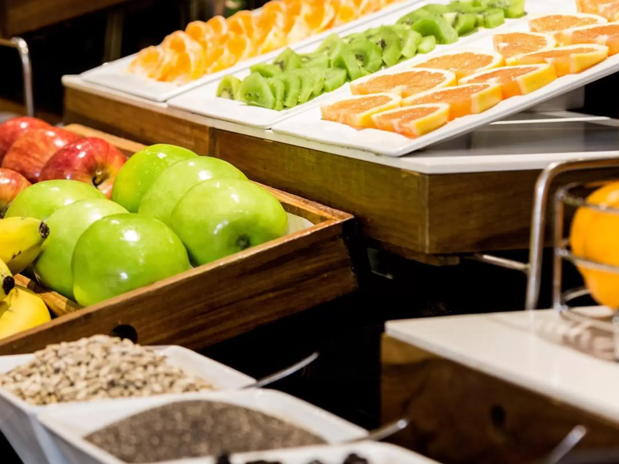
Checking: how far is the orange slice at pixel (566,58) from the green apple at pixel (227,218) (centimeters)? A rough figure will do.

It comes to 27 centimeters.

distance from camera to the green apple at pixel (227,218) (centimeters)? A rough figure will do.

It's 109 centimeters away.

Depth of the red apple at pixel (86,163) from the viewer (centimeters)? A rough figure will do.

Roughly 127 centimeters.

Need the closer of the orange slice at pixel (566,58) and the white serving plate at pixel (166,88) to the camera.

Going with the orange slice.

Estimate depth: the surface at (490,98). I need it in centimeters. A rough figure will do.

Roughly 110 centimeters.

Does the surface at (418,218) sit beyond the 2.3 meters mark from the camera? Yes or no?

no

